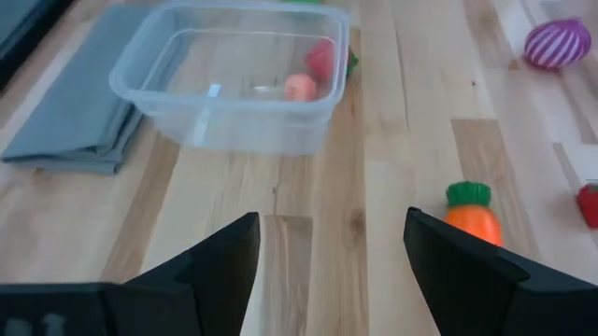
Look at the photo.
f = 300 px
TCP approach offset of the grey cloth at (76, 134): 17.3 cm
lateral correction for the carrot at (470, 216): right
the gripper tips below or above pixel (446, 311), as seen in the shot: above
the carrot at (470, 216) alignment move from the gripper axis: 11.0 cm to the right, 4.8 cm down
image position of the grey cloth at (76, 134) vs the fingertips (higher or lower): higher
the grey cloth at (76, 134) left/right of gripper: left
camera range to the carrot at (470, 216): 21.5 cm
